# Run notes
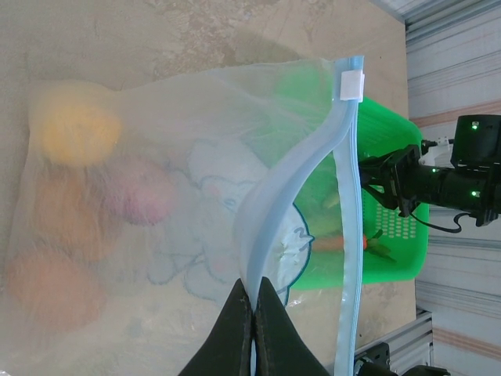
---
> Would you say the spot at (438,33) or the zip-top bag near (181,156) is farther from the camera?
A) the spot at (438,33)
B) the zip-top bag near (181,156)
A
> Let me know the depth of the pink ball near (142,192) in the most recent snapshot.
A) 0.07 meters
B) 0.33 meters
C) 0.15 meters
B
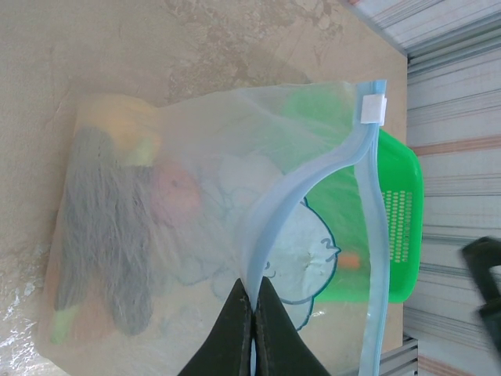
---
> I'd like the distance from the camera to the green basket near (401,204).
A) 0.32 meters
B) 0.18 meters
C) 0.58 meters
C
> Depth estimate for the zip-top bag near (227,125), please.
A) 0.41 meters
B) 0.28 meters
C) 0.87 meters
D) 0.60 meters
A
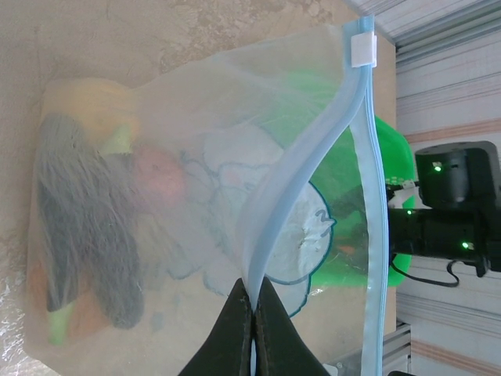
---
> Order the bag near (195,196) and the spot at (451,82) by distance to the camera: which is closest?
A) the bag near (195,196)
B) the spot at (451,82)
A
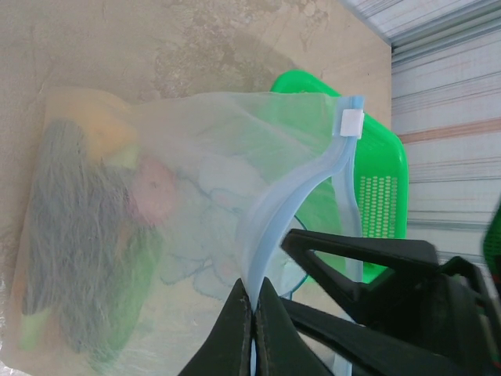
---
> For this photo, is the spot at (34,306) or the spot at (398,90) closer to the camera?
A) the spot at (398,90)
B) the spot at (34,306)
B
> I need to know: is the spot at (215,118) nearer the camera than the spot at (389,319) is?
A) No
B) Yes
A
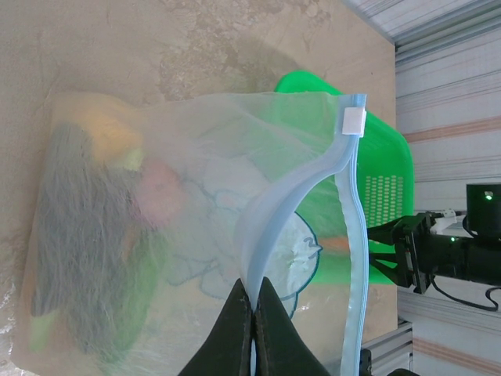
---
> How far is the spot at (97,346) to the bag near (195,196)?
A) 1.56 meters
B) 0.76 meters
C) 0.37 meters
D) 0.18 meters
D
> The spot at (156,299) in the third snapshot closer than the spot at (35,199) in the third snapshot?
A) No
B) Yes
A
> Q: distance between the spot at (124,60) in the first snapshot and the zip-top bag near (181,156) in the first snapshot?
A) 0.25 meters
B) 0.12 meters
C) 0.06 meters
B
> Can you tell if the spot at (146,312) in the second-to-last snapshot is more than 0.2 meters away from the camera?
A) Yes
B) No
A
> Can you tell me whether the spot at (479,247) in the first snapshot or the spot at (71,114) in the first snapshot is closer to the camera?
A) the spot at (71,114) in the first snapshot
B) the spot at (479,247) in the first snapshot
A
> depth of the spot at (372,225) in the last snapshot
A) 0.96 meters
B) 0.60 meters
B
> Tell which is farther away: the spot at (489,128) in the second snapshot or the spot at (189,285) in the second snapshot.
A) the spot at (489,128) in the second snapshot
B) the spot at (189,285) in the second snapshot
A
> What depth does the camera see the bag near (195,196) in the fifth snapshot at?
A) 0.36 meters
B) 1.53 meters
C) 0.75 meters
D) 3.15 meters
A
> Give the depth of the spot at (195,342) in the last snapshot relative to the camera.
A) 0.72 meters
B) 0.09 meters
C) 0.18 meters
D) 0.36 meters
D
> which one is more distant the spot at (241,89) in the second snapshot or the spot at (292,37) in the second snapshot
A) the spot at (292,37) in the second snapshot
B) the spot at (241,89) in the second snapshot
A
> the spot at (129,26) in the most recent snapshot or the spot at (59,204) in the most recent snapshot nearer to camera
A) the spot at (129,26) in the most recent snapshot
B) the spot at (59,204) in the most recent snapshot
B
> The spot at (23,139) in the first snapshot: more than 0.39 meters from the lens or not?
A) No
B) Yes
A
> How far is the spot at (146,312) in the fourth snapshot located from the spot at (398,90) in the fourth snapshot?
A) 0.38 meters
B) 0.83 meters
B
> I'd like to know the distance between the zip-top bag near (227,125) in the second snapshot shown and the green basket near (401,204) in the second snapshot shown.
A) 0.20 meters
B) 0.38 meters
B
